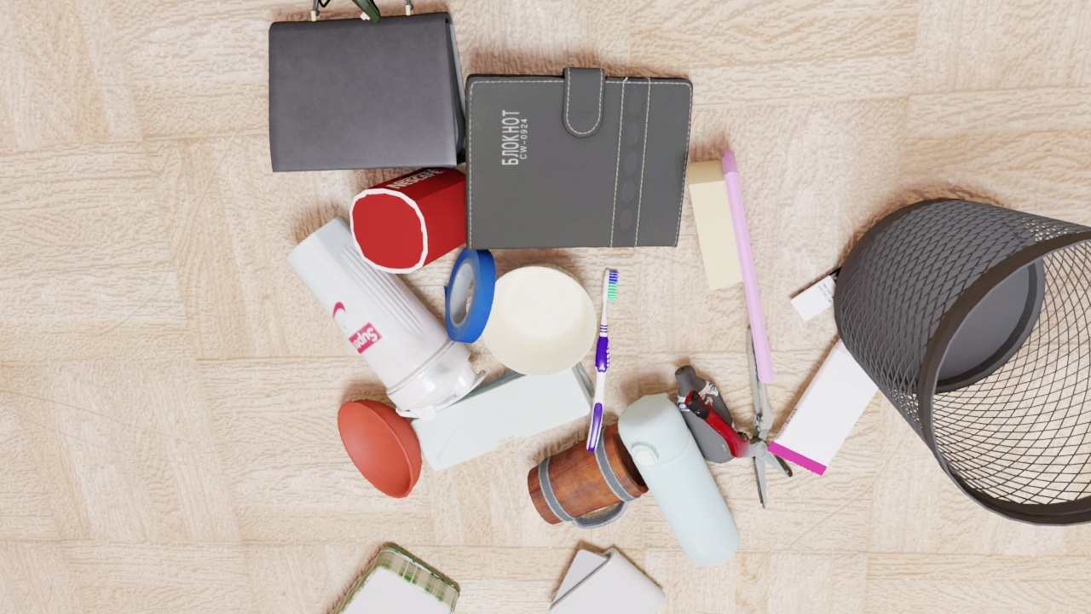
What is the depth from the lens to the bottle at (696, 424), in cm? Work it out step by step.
Edge pixels: (681, 366), (729, 460)
Actual span parallel to the image plane ≈ 11.0 cm
Span in the image = √((729 − 681)² + (460 − 366)²) = 106 px
Focal length ≈ 780 px
Depth = focal length × actual span / span in the image = 780 × 11.0 / 106 = 80.9 cm
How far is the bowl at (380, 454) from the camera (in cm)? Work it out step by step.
Edge pixels: (355, 400), (406, 496)
Actual span parallel to the image plane ≈ 12.0 cm
Span in the image = √((406 − 355)² + (496 − 400)²) = 109 px
Depth = focal length × actual span / span in the image = 780 × 12.0 / 109 = 85.9 cm
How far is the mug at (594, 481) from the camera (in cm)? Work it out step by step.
Edge pixels: (537, 511), (633, 461)
Actual span parallel to the image plane ≈ 11.8 cm
Span in the image = √((633 − 537)² + (511 − 461)²) = 108 px
Depth = focal length × actual span / span in the image = 780 × 11.8 / 108 = 85.2 cm
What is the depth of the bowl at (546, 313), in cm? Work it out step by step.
Edge pixels: (484, 328), (597, 327)
Actual span parallel to the image plane ≈ 11.4 cm
Span in the image = √((597 − 484)² + (328 − 327)²) = 113 px
Depth = focal length × actual span / span in the image = 780 × 11.4 / 113 = 78.7 cm
